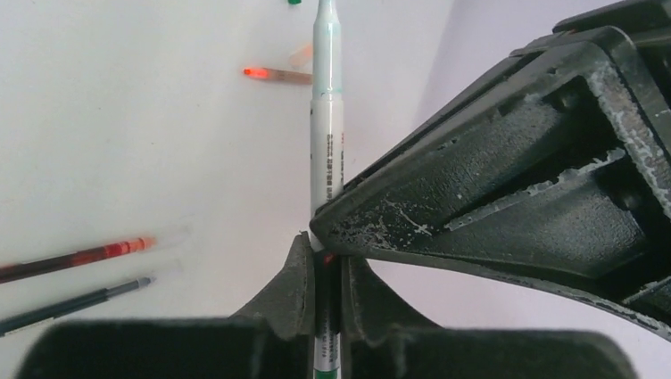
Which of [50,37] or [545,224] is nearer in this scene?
[545,224]

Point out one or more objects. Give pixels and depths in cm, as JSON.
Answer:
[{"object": "red pen", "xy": [51, 263], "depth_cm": 24.0}]

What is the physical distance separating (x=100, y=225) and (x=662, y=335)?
30.1 cm

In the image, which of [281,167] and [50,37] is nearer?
[50,37]

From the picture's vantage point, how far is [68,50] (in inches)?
8.85

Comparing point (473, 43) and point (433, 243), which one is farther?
point (473, 43)

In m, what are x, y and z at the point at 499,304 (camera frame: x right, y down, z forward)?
(0.272, 0.192, 0.634)

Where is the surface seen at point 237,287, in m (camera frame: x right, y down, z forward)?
(-0.105, 0.106, 0.412)

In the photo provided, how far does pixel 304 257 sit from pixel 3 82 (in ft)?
0.67

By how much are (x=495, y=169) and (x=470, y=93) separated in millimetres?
31

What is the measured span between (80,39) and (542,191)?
0.26 metres

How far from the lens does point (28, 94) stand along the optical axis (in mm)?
213

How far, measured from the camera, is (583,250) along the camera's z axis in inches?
4.16

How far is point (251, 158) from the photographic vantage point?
1.252 feet

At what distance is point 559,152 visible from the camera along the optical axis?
0.10m

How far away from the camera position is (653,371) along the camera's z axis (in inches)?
21.04

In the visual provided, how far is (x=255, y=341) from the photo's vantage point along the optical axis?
0.03 m

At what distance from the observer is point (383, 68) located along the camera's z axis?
0.58 meters
